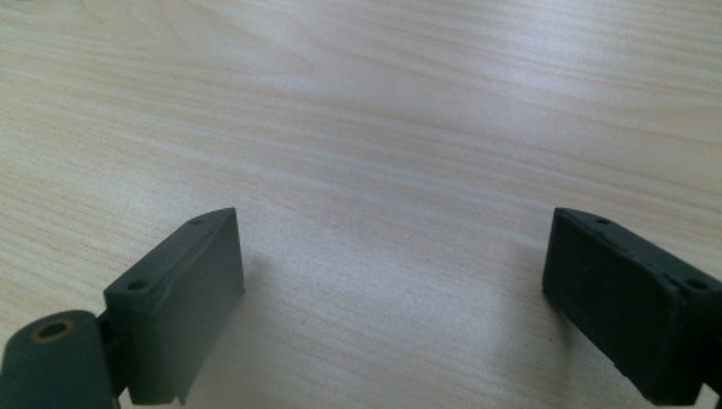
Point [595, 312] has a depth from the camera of 7.3cm.
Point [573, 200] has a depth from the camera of 11.6cm.
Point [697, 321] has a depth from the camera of 5.7cm.
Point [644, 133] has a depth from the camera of 12.9cm.
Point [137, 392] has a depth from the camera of 6.0cm.
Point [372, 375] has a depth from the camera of 9.2cm.
